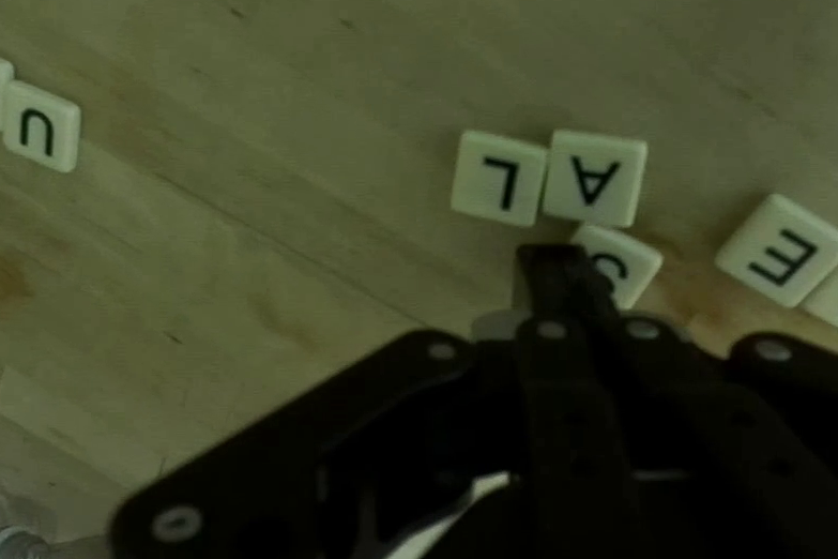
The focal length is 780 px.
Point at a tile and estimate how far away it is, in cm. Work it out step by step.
Position in the image: (787, 248)
Edge pixels: (741, 226), (825, 276)
Apparent size = sqrt((825 - 741)^2 + (276 - 226)^2) = 98 px
Physical size: about 1.9 cm
Depth = focal length * physical size / apparent size = 780 * 1.9 / 98 = 15.1 cm
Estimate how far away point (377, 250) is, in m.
0.19
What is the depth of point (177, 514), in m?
0.09
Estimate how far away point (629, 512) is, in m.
0.08
